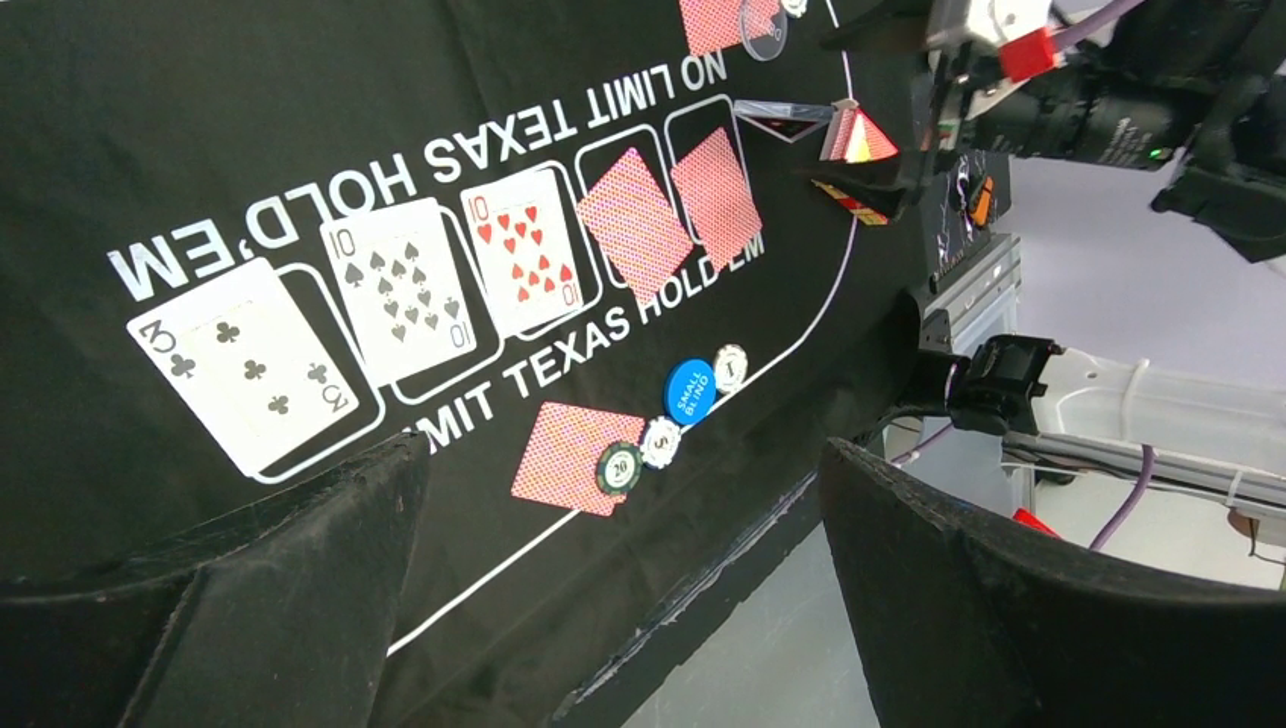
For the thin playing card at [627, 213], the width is 8.4 centimeters.
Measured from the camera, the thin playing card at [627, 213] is 43.5 centimeters away.
